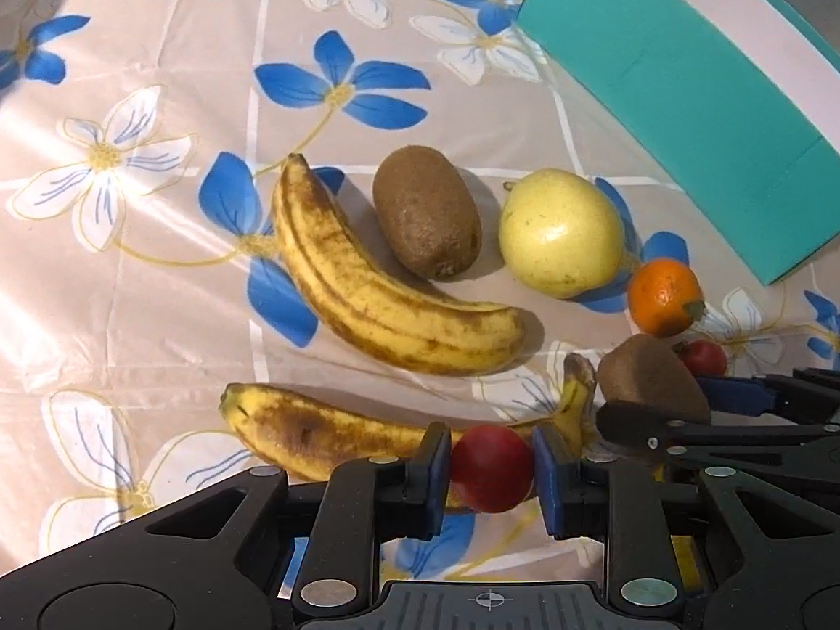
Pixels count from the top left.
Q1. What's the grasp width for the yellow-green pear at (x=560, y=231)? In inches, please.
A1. 2.4 in.

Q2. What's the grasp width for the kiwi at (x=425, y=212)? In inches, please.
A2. 1.8 in.

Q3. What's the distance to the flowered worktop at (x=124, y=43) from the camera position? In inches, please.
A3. 10.5 in.

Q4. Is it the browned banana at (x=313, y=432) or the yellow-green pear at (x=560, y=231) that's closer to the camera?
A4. The browned banana.

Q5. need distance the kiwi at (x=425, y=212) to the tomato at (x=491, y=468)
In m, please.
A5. 0.141 m.

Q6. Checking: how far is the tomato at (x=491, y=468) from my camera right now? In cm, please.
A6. 13.1 cm.

